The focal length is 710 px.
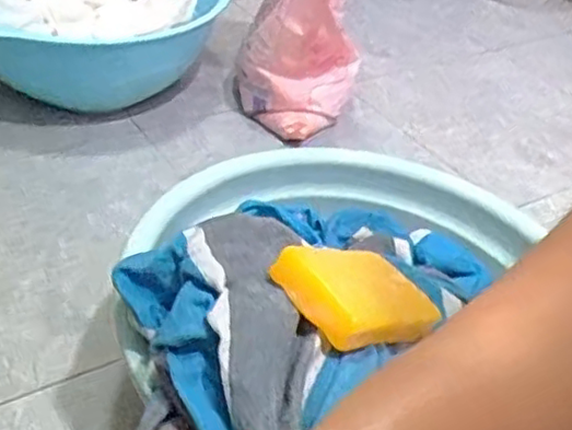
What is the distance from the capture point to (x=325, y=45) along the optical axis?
0.82m

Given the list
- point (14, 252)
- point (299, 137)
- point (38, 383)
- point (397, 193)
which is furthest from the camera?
point (299, 137)

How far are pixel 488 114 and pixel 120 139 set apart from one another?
1.585 feet

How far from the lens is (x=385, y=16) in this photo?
3.992 feet

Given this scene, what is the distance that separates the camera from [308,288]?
1.263 feet

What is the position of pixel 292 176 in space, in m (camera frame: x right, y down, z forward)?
(0.005, -0.032, 0.595)

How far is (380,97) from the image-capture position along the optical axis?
97.6 cm

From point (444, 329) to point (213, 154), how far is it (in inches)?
23.94

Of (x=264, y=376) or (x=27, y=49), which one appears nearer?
(x=264, y=376)

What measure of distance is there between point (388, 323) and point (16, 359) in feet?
1.06

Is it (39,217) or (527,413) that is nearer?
(527,413)

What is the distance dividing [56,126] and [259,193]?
0.36 meters

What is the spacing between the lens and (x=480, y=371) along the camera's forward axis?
23.2cm

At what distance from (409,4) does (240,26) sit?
35.4cm

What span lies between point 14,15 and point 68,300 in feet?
1.43

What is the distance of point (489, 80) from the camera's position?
104.2 centimetres

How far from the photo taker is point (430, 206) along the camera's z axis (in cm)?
60.4

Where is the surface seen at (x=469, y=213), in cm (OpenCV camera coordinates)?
(15.0, -0.1, 60.0)

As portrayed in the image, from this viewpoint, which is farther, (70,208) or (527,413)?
(70,208)

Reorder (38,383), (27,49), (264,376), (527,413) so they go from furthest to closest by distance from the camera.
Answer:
(27,49) > (38,383) > (264,376) > (527,413)

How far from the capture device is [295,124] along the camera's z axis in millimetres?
855

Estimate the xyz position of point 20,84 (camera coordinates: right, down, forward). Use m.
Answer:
(-0.314, -0.154, 0.817)

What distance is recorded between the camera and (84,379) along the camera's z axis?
1.821 ft
